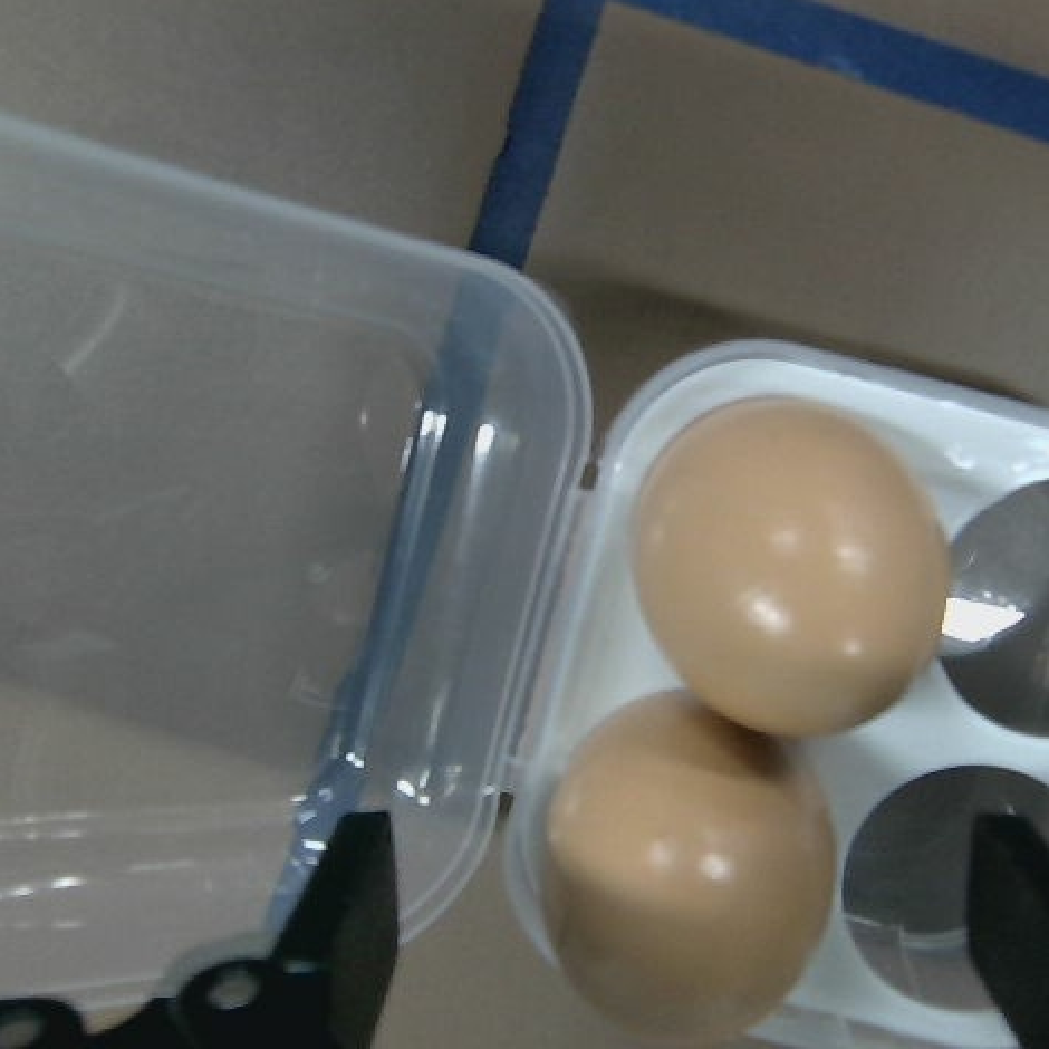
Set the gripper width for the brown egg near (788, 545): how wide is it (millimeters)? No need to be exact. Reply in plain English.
40 mm wide.
